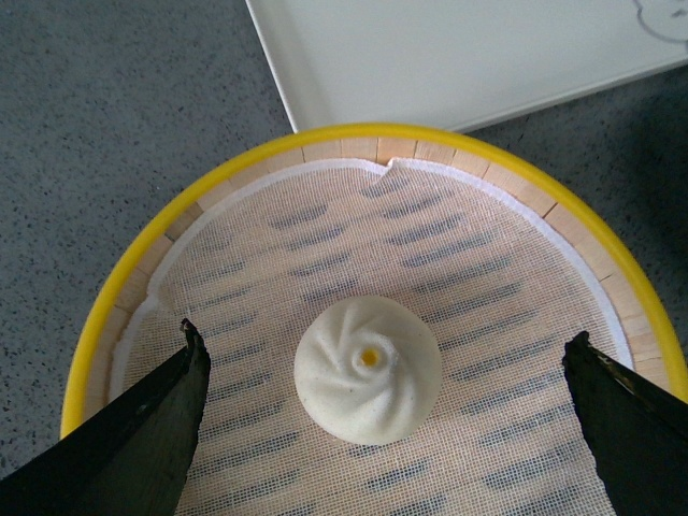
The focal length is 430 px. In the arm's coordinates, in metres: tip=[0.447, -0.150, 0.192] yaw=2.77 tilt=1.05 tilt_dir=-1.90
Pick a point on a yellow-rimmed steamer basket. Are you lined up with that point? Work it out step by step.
Yellow-rimmed steamer basket: at (414, 226)
Going straight down, the gripper lands at: (375, 402)
Gap right in the image: about 0.021 m
Gap up in the image: about 0.087 m
Image right, in the arm's axes = (cos(yaw), sin(yaw)) = (cos(2.77), sin(2.77)) = (-0.932, 0.363)
Image up, in the arm's axes = (-sin(yaw), cos(yaw)) = (-0.363, -0.932)
Move = gap right * image right + gap up * image up = 0.021 * (-0.932, 0.363) + 0.087 * (-0.363, -0.932) = (-0.051, -0.073) m
Goal = tip + move = (0.447, -0.150) + (-0.051, -0.073) = (0.396, -0.223) m
Distance to move = sqrt((-0.051)^2 + (-0.073)^2) = 0.089 m
Lined up (within 0.02 m)? 0.089 >= 0.02, so no
